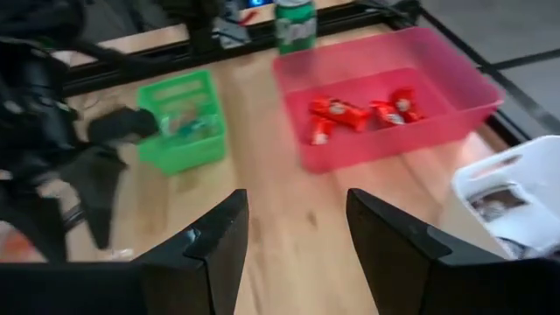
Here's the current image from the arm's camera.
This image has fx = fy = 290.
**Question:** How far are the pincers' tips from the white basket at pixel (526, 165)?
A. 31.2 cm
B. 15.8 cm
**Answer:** A

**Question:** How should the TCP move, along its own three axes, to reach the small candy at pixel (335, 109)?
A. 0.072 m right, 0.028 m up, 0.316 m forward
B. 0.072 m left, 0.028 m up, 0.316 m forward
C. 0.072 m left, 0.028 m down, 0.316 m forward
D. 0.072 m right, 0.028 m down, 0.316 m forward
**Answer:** D

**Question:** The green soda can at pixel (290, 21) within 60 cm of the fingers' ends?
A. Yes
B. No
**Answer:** A

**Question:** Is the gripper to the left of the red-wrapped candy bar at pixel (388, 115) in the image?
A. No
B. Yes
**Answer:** B

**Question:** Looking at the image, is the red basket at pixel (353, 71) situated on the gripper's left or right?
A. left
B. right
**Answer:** B

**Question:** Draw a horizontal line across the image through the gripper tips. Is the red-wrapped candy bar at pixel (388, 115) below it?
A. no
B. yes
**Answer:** A

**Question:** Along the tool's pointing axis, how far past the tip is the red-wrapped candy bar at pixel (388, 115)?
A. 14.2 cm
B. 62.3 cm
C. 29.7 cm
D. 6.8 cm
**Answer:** C

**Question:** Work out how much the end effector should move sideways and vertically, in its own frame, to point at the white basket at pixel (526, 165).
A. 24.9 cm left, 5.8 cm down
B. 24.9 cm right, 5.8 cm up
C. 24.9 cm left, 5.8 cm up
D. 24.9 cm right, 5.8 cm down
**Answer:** D

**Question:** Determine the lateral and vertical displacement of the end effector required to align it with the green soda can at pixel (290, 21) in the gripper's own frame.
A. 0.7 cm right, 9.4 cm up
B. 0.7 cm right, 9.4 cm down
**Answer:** A

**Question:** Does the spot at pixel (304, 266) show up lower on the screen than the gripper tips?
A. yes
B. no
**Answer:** A

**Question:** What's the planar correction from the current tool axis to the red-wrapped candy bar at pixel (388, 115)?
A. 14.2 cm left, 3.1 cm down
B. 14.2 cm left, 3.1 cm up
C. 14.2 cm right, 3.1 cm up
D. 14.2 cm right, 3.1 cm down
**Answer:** D

